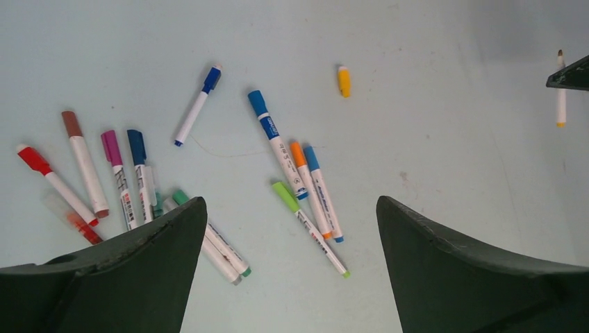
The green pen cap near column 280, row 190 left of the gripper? Yes.
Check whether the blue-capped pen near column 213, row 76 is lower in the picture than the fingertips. No.
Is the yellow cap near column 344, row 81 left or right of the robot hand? Pretty sure it's right.
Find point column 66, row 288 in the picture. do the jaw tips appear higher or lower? In the picture, the jaw tips appear higher than point column 66, row 288.
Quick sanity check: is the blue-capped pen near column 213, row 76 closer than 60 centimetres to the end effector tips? Yes.
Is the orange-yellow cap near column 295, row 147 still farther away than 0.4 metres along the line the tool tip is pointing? No.
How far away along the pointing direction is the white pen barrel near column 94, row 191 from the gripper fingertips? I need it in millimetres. 98 millimetres along the approach axis.
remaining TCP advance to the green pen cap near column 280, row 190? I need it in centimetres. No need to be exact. The green pen cap near column 280, row 190: 12 centimetres.
